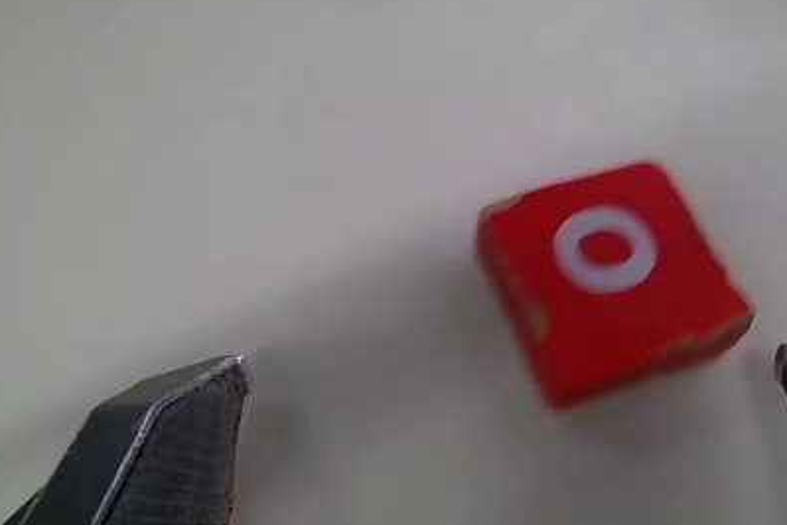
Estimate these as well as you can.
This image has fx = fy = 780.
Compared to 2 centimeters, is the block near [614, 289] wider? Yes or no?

yes

